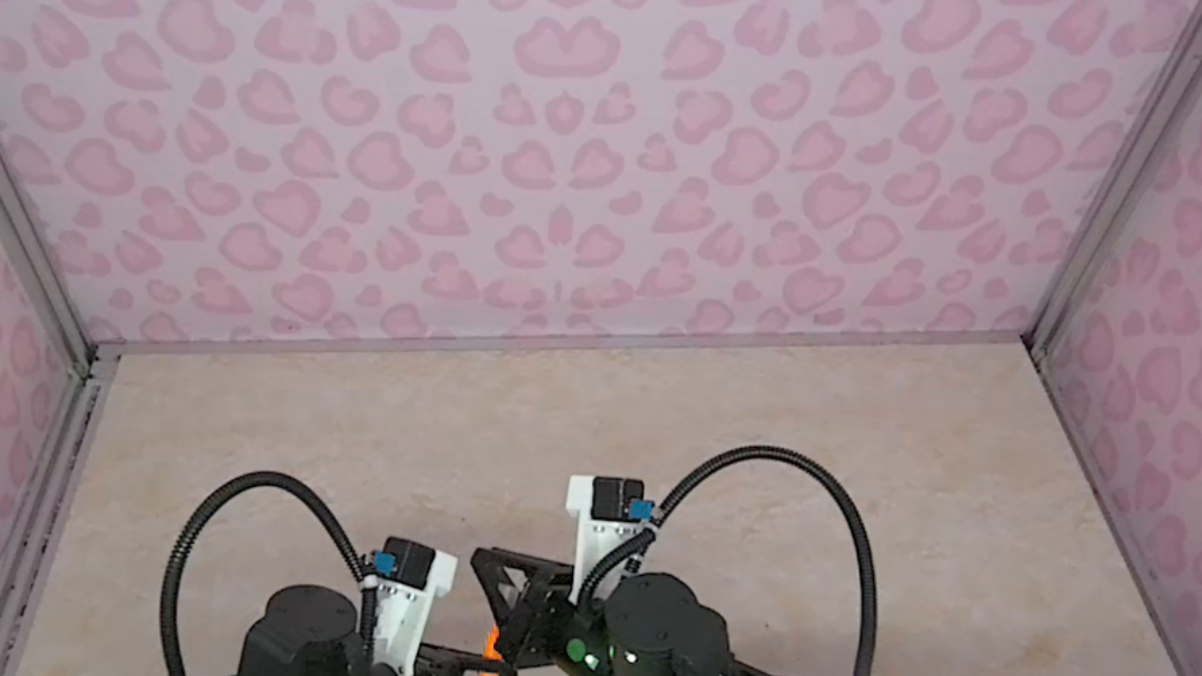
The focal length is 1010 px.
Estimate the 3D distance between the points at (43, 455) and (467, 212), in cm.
57.7
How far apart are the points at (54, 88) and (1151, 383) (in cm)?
117.9
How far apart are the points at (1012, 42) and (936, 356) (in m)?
0.377
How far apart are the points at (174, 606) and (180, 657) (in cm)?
3.8
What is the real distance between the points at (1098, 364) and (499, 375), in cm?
69.6
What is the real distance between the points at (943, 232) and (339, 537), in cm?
82.2
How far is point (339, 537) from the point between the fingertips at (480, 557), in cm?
13.5
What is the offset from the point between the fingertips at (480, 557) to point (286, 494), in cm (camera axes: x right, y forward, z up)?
-12.4, -12.1, 5.7
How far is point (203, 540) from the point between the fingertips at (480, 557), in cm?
24.6
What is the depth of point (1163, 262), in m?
1.063
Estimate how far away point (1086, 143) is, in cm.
105.8
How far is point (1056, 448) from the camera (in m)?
1.142
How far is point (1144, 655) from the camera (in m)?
0.973
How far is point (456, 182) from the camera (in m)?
1.091
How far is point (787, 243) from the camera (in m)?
1.166
